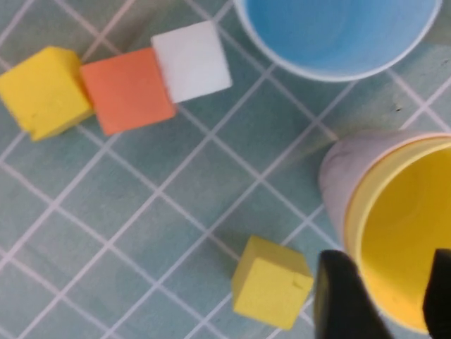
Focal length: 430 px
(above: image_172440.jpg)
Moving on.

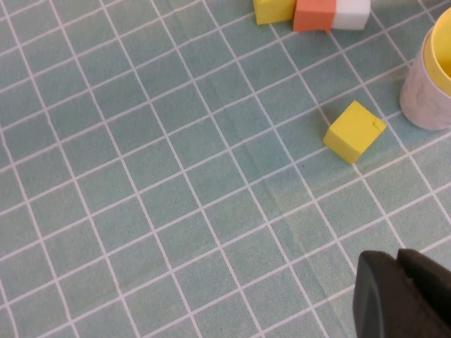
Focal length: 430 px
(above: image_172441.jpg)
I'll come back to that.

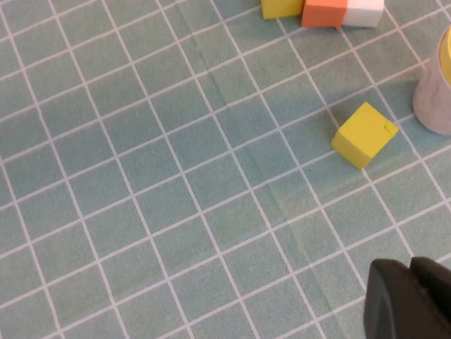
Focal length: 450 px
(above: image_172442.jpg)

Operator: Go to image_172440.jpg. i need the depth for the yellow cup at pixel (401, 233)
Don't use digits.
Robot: twenty-four centimetres
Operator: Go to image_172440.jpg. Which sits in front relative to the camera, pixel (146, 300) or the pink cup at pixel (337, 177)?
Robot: the pink cup at pixel (337, 177)
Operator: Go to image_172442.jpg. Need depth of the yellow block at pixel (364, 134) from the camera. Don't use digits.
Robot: thirty-seven centimetres
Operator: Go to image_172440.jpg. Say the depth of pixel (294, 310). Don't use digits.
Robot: twenty-four centimetres
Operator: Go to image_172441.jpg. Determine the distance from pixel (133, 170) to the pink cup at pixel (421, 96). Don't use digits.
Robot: twenty-six centimetres
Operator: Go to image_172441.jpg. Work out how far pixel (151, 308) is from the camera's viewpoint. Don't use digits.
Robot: thirty-seven centimetres
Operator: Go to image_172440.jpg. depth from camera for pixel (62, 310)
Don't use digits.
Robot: twenty-eight centimetres
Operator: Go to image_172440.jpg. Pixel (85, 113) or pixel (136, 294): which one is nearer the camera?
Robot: pixel (85, 113)
